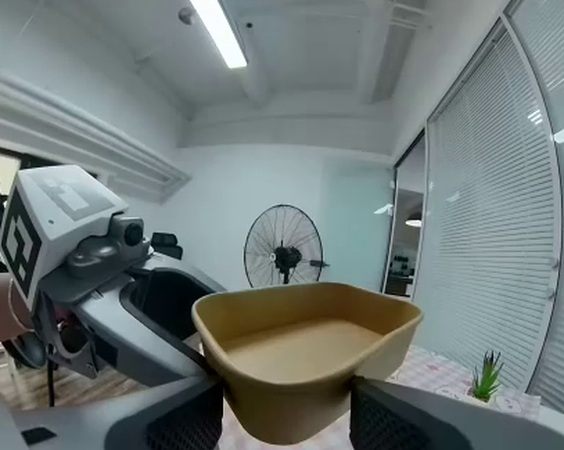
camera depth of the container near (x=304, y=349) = 0.13 m.
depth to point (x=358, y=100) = 2.74 m.
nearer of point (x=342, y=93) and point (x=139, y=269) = Point (x=139, y=269).
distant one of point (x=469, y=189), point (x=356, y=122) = Point (x=356, y=122).
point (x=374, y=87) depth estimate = 2.58 m.
